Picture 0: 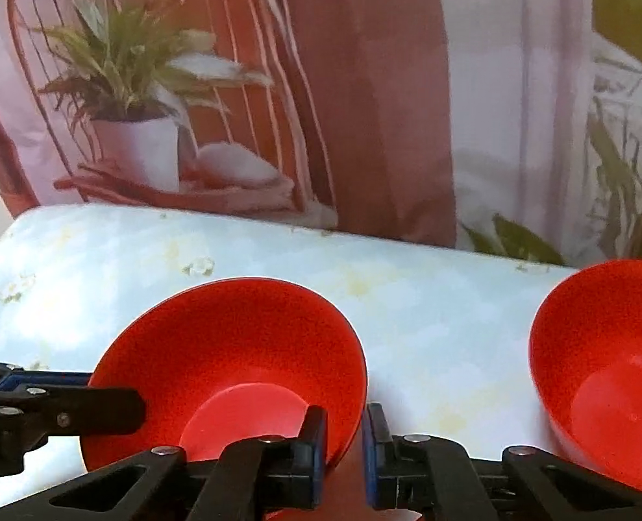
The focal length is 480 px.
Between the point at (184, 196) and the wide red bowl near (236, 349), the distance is 34 cm.
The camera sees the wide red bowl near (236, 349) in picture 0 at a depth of 20 cm.
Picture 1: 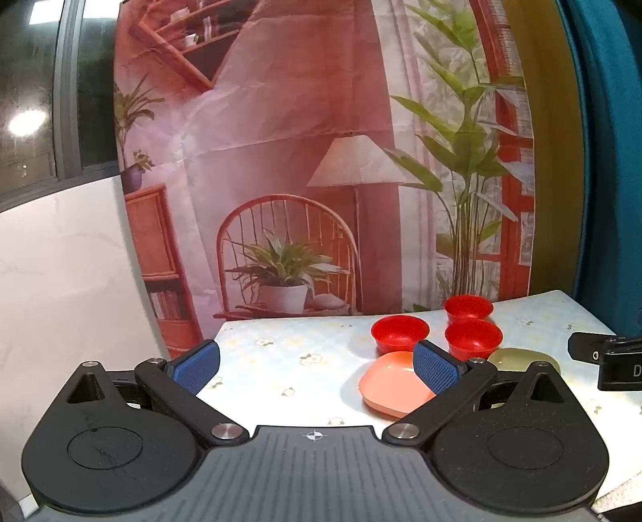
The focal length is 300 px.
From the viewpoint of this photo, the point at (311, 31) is 58 cm away.
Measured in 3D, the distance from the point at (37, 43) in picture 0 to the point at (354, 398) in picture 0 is 55 cm.
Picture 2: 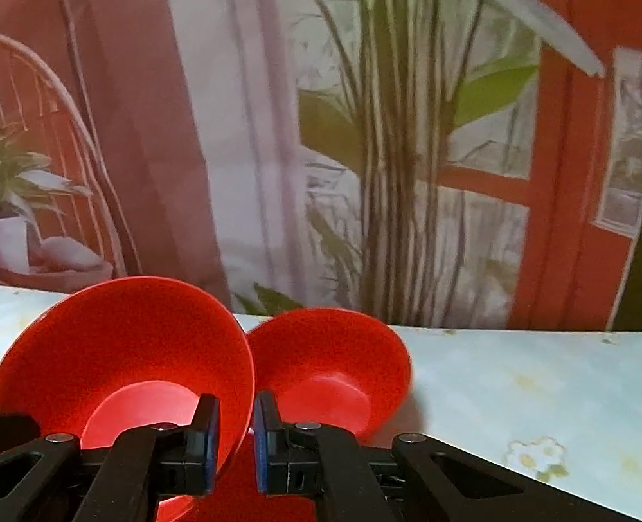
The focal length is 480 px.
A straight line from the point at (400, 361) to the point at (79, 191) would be 38 cm long.
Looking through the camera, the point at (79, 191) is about 47 cm away.
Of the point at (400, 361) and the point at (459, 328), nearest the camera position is the point at (400, 361).
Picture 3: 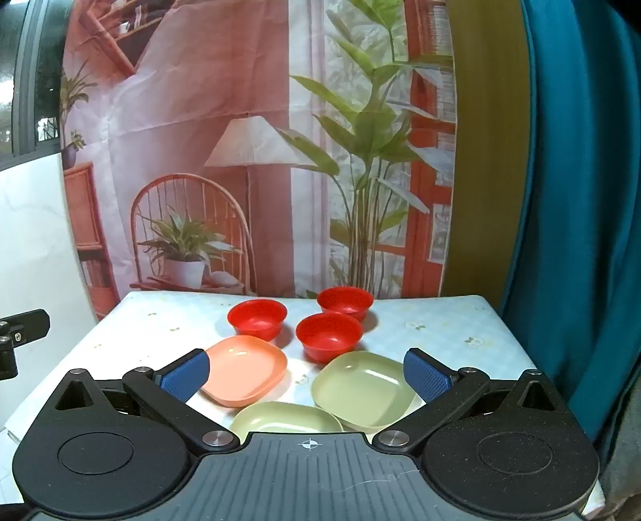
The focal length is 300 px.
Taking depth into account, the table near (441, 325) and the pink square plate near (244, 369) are 42 cm apart.
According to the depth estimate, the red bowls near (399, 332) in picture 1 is 61 cm from the camera.
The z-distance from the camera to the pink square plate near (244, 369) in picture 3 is 50 cm.
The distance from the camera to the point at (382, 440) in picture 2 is 30 cm.
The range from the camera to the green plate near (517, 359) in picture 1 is 45 cm.
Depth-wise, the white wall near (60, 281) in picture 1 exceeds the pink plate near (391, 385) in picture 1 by 27 cm.
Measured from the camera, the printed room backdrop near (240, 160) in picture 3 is 69 cm away.
